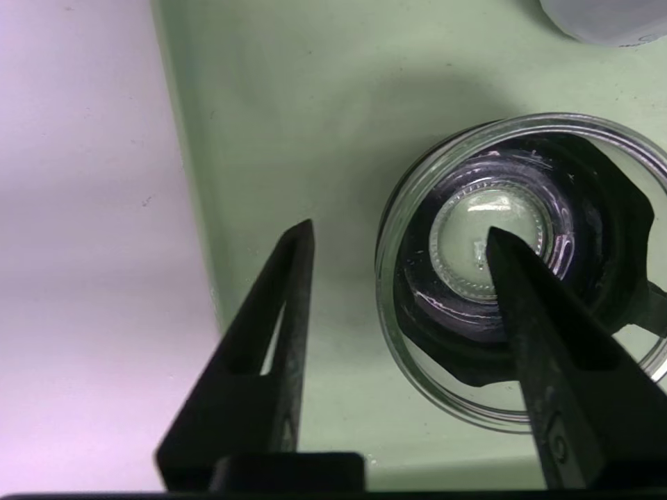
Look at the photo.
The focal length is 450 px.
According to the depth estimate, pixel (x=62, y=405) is 177 millimeters from the camera.
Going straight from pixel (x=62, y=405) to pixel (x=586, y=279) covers 194 millimeters.
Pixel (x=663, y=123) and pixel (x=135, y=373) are 201 millimeters apart.
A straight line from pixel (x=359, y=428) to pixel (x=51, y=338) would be 118 millimeters long.
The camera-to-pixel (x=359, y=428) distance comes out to 168 millimeters.
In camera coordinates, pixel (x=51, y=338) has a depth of 170 millimeters.
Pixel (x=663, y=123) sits 133 millimeters from the camera.
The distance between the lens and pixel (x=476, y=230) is 146 millimeters.
